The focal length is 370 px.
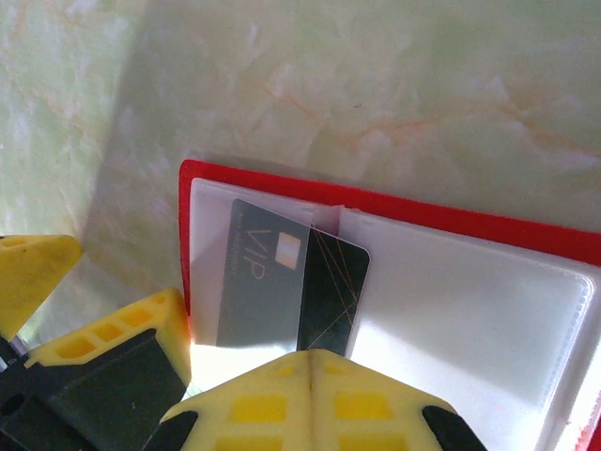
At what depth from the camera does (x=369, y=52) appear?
4.12 inches

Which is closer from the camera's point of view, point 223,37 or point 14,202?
point 223,37

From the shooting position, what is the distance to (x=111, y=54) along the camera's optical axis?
0.17 meters

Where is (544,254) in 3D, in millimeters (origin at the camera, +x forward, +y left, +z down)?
(89, -59, 7)

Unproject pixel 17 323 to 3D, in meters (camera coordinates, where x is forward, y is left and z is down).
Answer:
(0.201, 0.159, 0.054)

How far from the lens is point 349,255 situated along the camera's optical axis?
0.12 metres

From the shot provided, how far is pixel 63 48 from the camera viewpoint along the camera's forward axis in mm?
193

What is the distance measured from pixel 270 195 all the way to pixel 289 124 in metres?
0.03

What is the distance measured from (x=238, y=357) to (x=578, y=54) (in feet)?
0.49

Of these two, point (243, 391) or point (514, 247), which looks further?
point (514, 247)

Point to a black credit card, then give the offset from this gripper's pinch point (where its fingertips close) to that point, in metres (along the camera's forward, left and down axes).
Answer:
(292, 287), offset (0.037, 0.006, -0.015)

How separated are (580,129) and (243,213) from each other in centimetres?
10.2

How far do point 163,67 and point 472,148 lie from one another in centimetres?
12.7

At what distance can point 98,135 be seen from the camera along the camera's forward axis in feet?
0.62

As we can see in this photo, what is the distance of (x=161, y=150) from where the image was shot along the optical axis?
163 mm

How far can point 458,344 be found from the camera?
0.335 feet

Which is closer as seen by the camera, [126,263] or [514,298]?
[514,298]

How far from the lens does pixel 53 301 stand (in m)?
0.26
